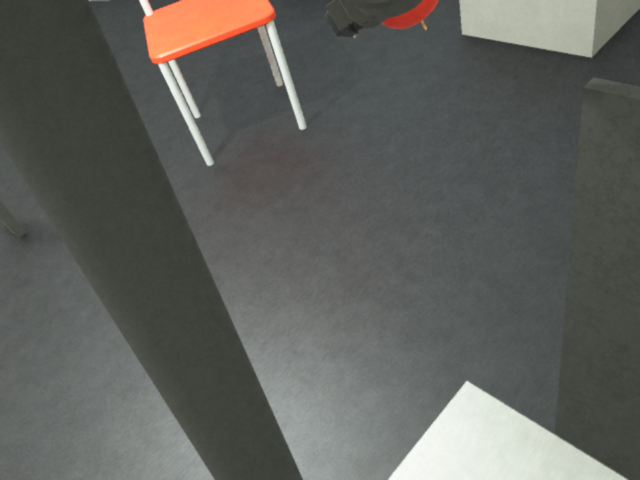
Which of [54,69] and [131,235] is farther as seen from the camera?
[131,235]

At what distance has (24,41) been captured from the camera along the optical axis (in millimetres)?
160

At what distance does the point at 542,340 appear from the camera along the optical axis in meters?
1.34

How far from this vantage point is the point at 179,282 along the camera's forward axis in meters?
0.23

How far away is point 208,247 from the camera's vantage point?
1.86 metres

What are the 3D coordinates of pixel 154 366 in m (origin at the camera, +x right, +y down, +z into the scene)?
(-0.070, 0.054, 0.245)

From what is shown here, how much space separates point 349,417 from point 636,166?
907 mm

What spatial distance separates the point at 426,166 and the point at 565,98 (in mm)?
541

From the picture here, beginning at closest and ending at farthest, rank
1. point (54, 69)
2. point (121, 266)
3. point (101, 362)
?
point (54, 69)
point (121, 266)
point (101, 362)

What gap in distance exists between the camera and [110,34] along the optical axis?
11.164 ft

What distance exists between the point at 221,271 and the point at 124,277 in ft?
5.17

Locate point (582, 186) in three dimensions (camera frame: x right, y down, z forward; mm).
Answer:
(310, -63, 680)

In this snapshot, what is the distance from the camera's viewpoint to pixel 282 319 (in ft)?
5.18

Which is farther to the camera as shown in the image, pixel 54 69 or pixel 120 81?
pixel 120 81

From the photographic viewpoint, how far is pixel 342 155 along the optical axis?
202.8 cm

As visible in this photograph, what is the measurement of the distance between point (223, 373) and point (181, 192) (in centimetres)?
192.4

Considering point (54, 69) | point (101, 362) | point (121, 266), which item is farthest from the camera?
point (101, 362)

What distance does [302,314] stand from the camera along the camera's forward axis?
1.57m

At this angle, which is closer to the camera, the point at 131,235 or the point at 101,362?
the point at 131,235

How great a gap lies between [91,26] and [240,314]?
1.49 metres

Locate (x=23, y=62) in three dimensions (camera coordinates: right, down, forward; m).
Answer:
(-0.083, -0.050, 0.162)

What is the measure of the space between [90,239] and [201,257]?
0.05 m

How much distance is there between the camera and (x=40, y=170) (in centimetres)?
18.3
